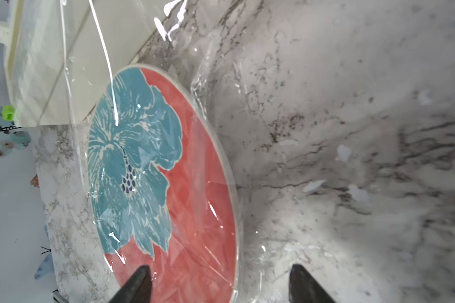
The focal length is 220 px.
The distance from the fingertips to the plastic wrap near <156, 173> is 94 mm.
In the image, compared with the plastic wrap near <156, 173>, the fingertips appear lower.
